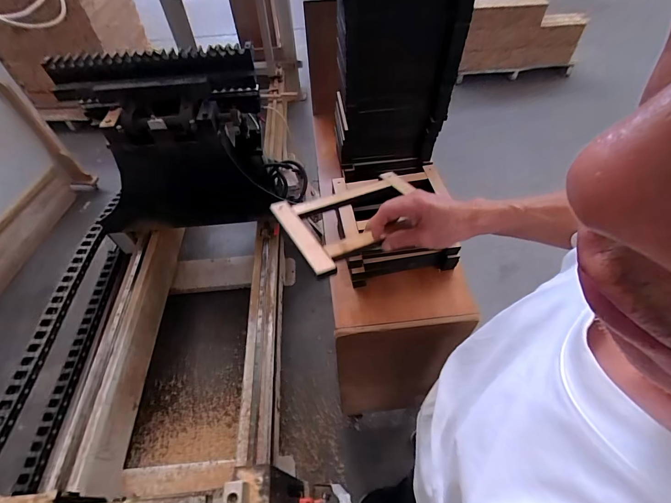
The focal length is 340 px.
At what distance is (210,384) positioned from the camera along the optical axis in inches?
60.39

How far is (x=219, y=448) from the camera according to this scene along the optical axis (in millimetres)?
1378

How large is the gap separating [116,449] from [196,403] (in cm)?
31.8

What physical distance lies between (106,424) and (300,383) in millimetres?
737

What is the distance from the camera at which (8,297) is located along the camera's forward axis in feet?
5.50

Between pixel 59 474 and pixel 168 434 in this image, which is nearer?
pixel 59 474

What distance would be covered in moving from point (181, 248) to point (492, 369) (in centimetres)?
184.0

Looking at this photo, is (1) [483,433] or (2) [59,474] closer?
(1) [483,433]

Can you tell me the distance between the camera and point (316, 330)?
5.478 ft

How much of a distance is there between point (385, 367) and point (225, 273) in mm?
1200

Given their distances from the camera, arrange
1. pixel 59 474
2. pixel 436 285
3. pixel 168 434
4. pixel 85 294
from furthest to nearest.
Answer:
1. pixel 85 294
2. pixel 168 434
3. pixel 59 474
4. pixel 436 285

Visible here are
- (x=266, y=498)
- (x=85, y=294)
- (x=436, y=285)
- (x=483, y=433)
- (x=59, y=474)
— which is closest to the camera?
(x=483, y=433)

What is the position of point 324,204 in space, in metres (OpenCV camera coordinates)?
(-0.018, -0.077, 0.551)

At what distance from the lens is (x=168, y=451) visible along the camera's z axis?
4.524 ft

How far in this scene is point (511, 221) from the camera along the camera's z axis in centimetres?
44.2

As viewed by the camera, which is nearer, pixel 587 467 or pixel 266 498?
pixel 587 467

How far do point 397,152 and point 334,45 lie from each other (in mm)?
412

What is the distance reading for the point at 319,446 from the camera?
1367 millimetres

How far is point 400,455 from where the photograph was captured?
1459 mm

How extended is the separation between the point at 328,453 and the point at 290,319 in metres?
0.60

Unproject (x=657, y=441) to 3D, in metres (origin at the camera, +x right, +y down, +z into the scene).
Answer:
(0.133, 0.079, 0.139)

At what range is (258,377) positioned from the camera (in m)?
1.23

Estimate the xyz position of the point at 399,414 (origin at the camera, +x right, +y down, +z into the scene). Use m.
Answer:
(0.278, 0.709, 1.464)
